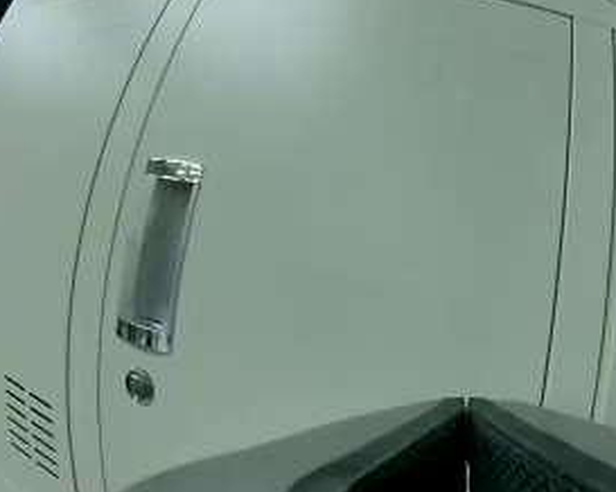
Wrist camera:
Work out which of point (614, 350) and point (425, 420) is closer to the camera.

Point (425, 420)

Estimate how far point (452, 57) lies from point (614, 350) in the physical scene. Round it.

19 centimeters

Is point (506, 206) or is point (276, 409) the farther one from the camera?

Point (276, 409)

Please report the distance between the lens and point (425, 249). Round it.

16 centimeters

